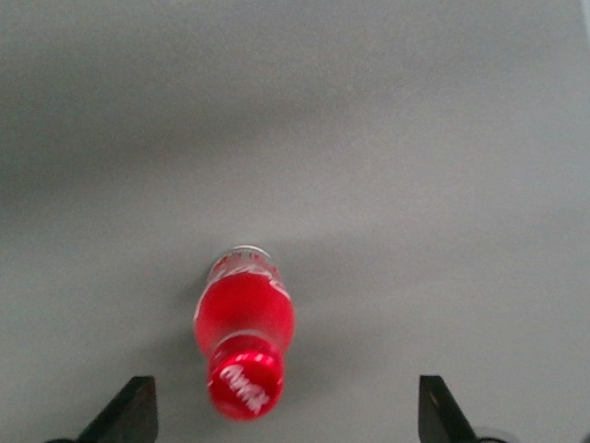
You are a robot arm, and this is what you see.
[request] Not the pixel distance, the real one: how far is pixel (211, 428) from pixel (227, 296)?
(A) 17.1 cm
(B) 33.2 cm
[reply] A
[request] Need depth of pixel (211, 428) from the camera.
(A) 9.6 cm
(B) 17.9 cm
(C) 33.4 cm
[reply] C
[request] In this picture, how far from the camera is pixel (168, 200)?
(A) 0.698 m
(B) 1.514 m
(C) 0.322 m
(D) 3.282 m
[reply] C
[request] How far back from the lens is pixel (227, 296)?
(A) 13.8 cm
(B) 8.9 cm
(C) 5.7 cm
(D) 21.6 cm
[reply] D
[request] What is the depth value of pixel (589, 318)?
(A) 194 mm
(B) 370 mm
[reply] B
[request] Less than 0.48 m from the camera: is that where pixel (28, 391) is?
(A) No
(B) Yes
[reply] B
